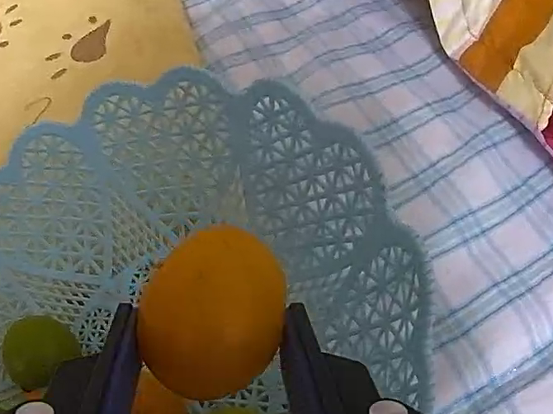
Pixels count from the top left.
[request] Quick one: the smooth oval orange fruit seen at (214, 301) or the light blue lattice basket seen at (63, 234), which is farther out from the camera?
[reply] the light blue lattice basket
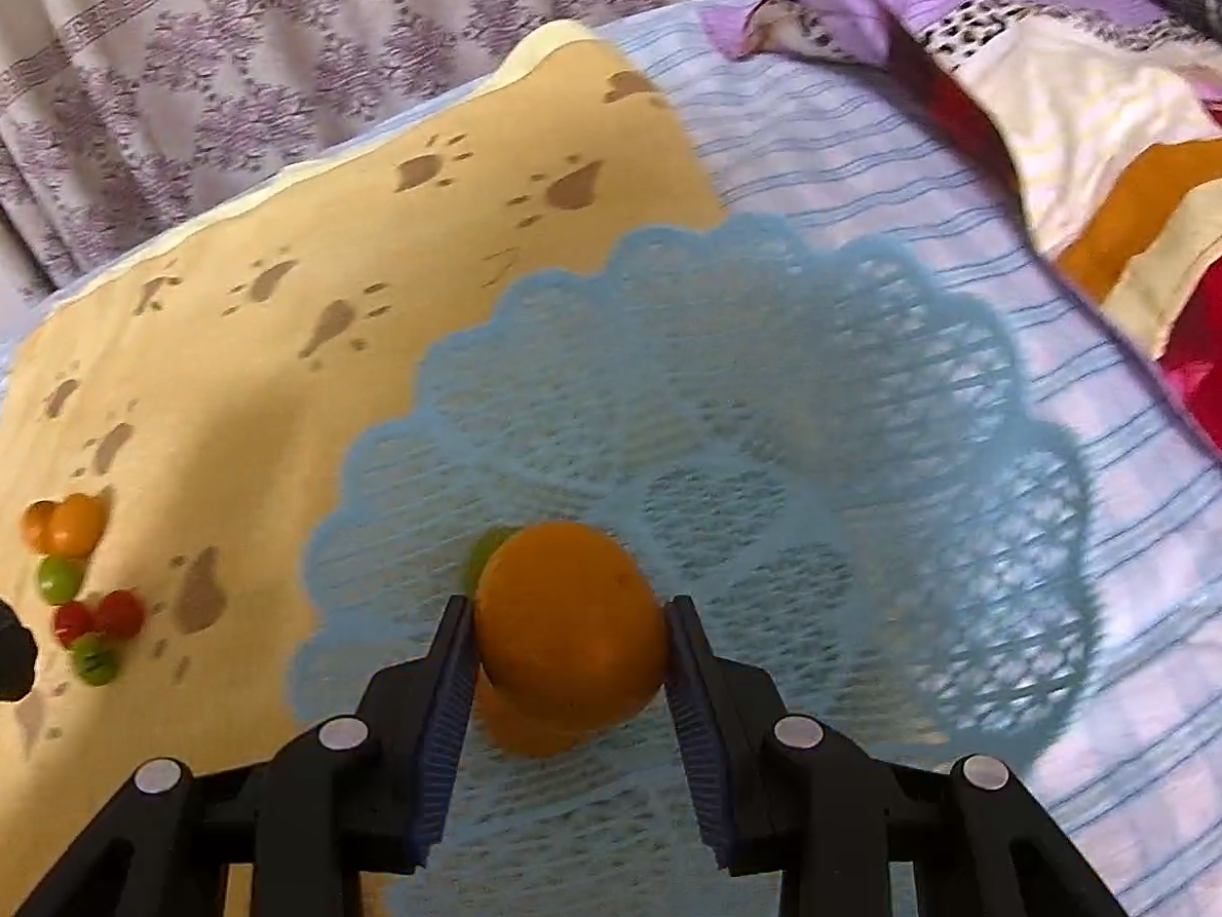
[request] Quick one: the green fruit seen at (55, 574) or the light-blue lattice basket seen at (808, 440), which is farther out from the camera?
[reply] the green fruit
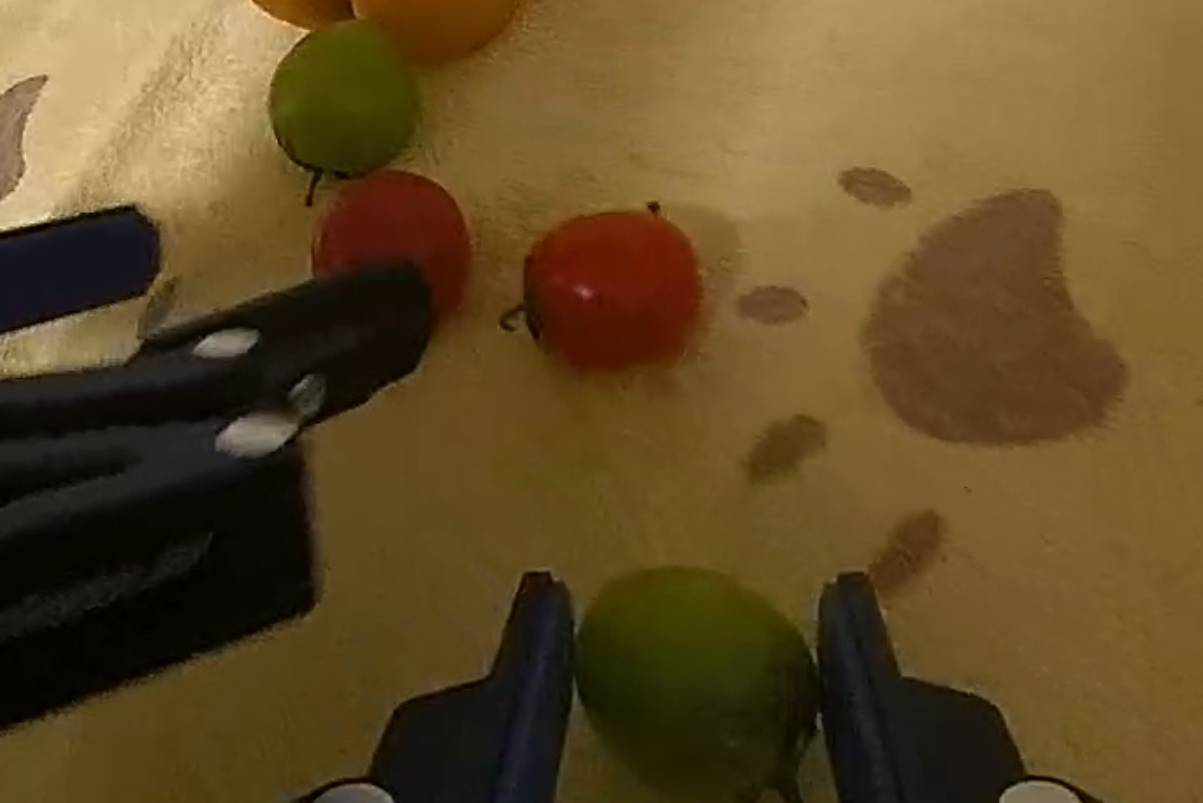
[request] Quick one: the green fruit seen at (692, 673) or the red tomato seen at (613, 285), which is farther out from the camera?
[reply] the red tomato
